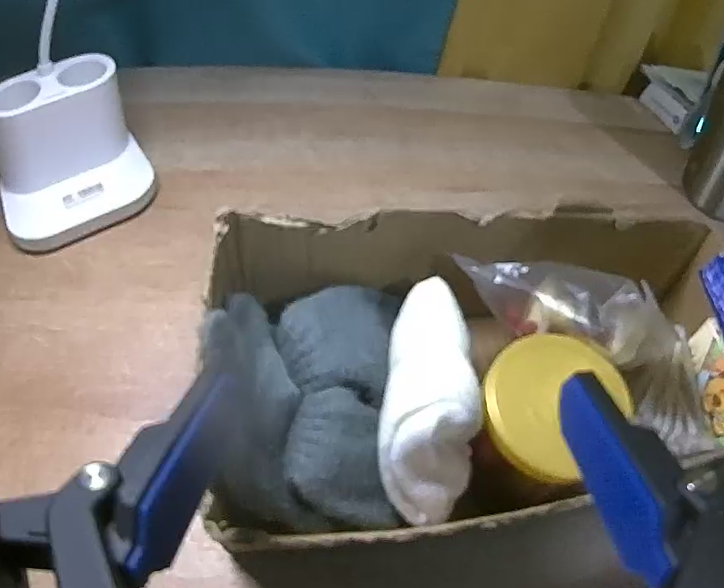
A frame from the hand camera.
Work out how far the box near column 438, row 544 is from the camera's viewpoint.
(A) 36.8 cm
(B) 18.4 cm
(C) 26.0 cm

B

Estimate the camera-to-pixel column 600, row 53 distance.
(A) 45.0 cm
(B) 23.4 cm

A

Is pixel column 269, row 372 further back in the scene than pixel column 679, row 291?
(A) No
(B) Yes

A

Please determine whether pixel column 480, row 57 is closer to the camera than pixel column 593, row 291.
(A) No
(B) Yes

A

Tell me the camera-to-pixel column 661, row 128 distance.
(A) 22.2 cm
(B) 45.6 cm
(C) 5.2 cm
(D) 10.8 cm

B

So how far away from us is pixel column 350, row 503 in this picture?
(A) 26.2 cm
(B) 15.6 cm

B

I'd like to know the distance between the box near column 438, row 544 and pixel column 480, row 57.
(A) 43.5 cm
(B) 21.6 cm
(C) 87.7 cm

A

